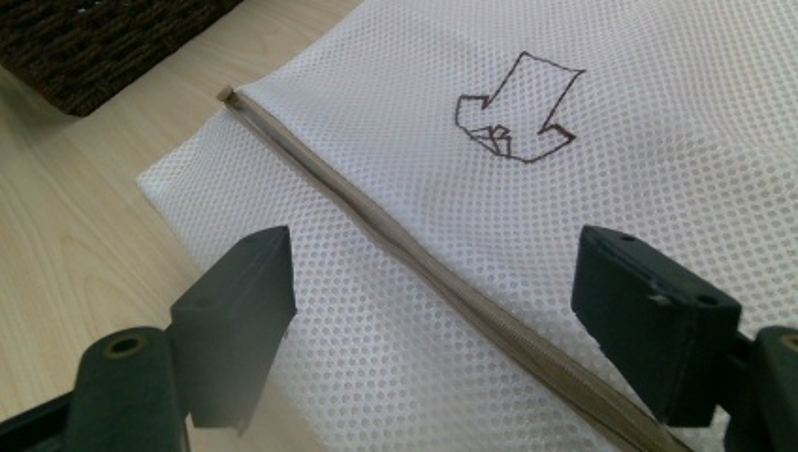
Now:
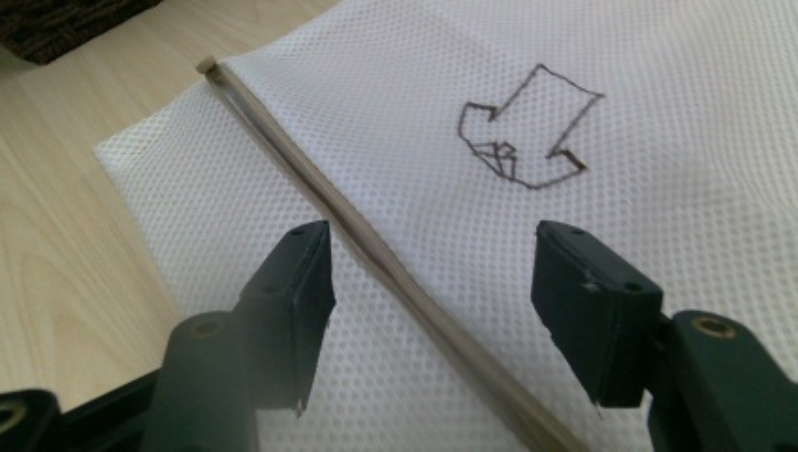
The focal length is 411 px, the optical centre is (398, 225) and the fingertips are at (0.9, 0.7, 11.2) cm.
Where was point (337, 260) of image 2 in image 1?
[357, 245]
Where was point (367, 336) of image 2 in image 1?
[391, 306]
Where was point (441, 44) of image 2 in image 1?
[431, 47]
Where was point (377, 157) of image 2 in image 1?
[383, 151]
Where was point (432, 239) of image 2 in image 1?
[439, 215]
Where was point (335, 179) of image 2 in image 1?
[348, 174]
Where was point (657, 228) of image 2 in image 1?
[647, 182]
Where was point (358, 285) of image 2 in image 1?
[378, 263]
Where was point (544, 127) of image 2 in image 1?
[534, 106]
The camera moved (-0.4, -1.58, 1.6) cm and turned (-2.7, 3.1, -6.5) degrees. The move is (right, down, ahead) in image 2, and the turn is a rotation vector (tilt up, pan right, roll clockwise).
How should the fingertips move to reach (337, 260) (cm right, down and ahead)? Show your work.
Same point in image 1: (357, 245)
Lens distortion: small
Corrected for the turn = (357, 245) rotated by (2.7, -3.1, 6.5) degrees = (334, 220)
Parallax in y = 220 - 260 = -40 px
Pixels from centre = 220 - 225 = -5 px
Depth = (focal length * move down - pixels from centre * move ahead) / parallax = (411 * (-1.58) - (-5) * 1.6) / (-40) = (-649.38 - (-8)) / (-40) = -641.38 / (-40) = 16.0 cm
Right of the camera = (x - centre x) * depth / focal length = (337 - 398) * 16.0 / 411 = -2.4 cm
Down from the camera = (y - centre y) * depth / focal length = (260 - 225) * 16.0 / 411 = 1.4 cm
From the fingertips = (right, down, depth) - fingertips = (-2.4, 1.4, 16.0) - (0.9, 0.7, 11.2) = (-3.3, 0.7, 4.8) cm
Would the fingertips close on that exact spot? no
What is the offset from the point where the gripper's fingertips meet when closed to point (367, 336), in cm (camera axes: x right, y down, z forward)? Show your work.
Same point in image 1: (391, 306)
Lens distortion: small
Corrected for the turn = (391, 306) rotated by (2.7, -3.1, 6.5) degrees = (361, 284)
Parallax in y = 284 - 336 = -52 px
Pixels from centre = 284 - 225 = 59 px
Depth = (focal length * move down - pixels from centre * move ahead) / parallax = (411 * (-1.58) - 59 * 1.6) / (-52) = (-649.38 - 94.4) / (-52) = -743.78 / (-52) = 14.3 cm
Right of the camera = (x - centre x) * depth / focal length = (367 - 398) * 14.3 / 411 = -1.1 cm
Down from the camera = (y - centre y) * depth / focal length = (336 - 225) * 14.3 / 411 = 3.9 cm
From the fingertips = (right, down, depth) - fingertips = (-1.1, 3.9, 14.3) - (0.9, 0.7, 11.2) = (-2.0, 3.2, 3.1) cm
Would the fingertips close on that exact spot? no
